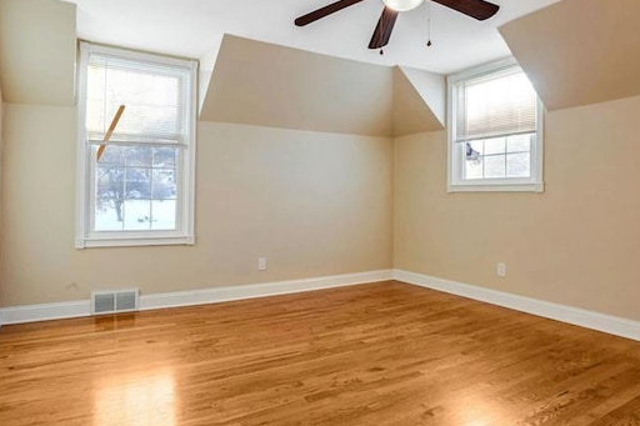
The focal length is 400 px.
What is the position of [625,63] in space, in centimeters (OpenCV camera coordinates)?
(223, -110, 311)

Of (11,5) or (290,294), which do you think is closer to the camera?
(11,5)

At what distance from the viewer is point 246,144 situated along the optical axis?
423cm

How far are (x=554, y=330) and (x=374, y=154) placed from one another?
273 cm

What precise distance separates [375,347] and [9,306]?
2.99 m

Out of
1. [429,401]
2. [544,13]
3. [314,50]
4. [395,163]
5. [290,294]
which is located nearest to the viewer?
[429,401]

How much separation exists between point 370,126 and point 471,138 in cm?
117

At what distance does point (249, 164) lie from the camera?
425cm

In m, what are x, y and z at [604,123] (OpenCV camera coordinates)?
(2.31, -0.74, 3.47)

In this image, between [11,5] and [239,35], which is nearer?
[11,5]

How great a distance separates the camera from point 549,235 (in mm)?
3828

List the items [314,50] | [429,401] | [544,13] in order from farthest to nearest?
1. [314,50]
2. [544,13]
3. [429,401]

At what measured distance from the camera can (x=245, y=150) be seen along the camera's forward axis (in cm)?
423

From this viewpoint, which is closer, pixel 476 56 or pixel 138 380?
pixel 138 380

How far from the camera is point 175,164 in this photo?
3.89 metres

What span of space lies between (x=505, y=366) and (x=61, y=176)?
12.2ft

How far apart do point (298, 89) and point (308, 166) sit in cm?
94

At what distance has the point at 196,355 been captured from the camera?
266cm

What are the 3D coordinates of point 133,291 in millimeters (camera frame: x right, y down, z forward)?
(-1747, 734, 3625)

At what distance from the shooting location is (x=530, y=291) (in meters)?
3.96

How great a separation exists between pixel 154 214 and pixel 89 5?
6.05 ft

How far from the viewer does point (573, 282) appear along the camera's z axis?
12.0ft

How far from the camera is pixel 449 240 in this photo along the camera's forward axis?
4719 mm
